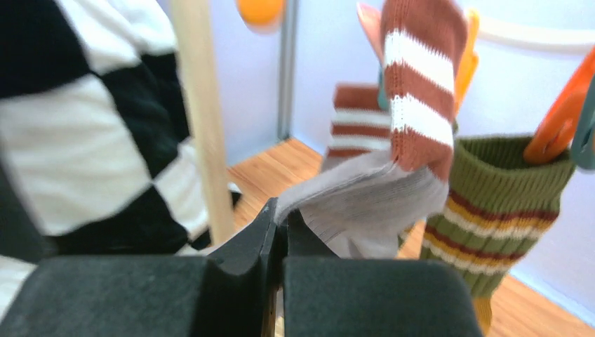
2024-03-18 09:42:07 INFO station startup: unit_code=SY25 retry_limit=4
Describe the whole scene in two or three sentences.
A dark gripper is at the grey end of a brown and white striped knitted item that hangs among colourful clips. Another striped knitted item, in green with cream and dark red bands, hangs to the right. On the left is a blurry black and white checkered fabric near a pale upright post, with a wood-toned surface and pale walls behind.
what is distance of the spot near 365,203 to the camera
about 116 mm
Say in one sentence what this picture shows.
A robot-style gripper reaches striped, sock-like knitted items hanging from colourful clips, with black and white checkered fabric off to the left.
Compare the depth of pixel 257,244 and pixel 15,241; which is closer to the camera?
pixel 257,244
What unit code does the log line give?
SY25
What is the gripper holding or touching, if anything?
It appears to be gripping the pale grey end of a striped sock-like item.
